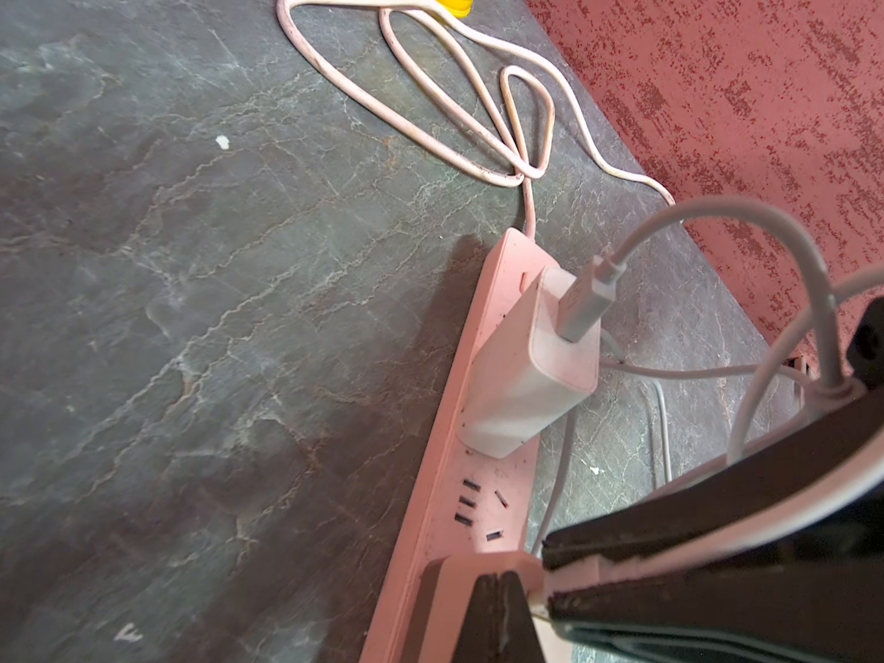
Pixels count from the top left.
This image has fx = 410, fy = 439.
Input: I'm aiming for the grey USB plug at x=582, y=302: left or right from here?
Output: Right!
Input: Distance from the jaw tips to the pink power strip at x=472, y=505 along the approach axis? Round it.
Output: Approximately 5 cm.
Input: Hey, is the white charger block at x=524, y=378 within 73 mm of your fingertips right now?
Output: yes
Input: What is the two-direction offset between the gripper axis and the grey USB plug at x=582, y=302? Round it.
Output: 2 cm right and 5 cm up.
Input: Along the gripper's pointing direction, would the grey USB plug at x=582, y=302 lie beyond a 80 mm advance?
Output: no
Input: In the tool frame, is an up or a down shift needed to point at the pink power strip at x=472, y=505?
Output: Down.
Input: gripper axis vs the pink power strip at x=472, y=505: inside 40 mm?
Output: yes
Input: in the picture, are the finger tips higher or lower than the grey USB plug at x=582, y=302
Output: Lower.
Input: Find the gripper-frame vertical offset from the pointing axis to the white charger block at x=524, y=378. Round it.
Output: 3 cm up.
